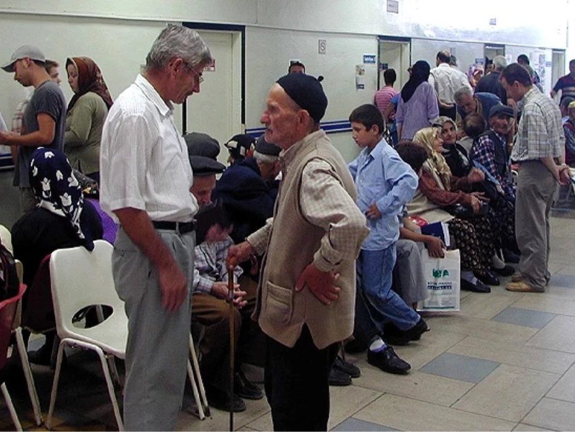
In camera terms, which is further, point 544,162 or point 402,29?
point 402,29

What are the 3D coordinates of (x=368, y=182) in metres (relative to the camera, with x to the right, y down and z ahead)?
(0.48, -0.20, 4.73)

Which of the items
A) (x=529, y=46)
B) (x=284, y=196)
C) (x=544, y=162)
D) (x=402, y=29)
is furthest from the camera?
(x=529, y=46)

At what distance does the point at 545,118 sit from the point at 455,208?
0.94 m

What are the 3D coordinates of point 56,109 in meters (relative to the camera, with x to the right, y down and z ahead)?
(-1.45, -0.67, 5.08)

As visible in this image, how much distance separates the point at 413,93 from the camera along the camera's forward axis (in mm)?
8831

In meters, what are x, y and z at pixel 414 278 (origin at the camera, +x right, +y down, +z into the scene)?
(0.81, 0.40, 5.09)

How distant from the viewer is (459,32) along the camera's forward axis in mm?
13088

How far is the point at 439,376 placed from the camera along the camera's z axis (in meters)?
4.37

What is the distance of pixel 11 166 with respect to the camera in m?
6.16

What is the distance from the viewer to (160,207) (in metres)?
2.65

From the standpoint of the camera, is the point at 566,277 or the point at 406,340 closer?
the point at 406,340

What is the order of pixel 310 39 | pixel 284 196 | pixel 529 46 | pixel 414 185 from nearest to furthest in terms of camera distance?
pixel 284 196, pixel 414 185, pixel 310 39, pixel 529 46

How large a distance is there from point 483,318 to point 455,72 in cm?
532

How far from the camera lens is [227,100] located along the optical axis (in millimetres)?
8528

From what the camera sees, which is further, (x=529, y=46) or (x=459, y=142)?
(x=529, y=46)

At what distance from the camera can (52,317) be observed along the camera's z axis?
3993mm

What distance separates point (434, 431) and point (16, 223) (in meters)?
2.29

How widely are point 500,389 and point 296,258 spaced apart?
209 cm

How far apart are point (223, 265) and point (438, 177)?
241cm

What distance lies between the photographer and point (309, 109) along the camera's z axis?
2.59 metres

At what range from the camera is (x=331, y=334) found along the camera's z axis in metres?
2.58

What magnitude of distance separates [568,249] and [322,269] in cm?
568
